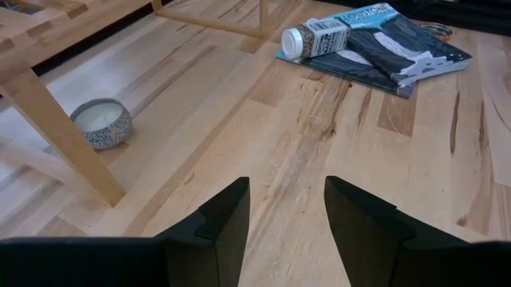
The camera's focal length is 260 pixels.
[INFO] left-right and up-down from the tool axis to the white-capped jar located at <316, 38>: Right 7.8 cm, up 7.6 cm.
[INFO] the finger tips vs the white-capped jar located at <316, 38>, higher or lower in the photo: Lower.
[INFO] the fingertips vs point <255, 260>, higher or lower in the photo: Higher.
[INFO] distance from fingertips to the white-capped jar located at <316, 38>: 34.7 cm.
